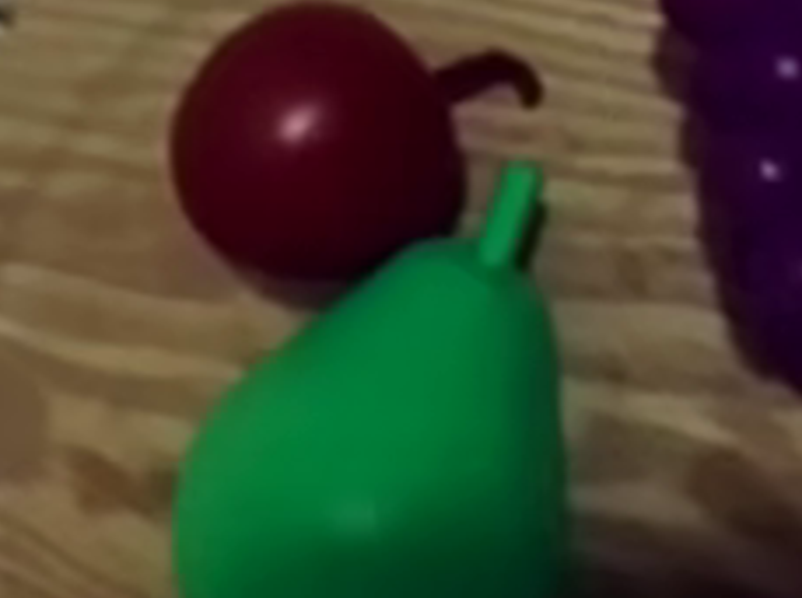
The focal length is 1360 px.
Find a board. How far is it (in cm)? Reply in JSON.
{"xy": [8, 386], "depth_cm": 28.4}
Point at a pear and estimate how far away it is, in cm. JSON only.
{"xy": [376, 491], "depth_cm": 20.4}
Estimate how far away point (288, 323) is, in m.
0.272
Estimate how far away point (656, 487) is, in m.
0.253
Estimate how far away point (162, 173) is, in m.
0.278
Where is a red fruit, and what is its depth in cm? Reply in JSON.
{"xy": [302, 134], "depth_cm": 22.1}
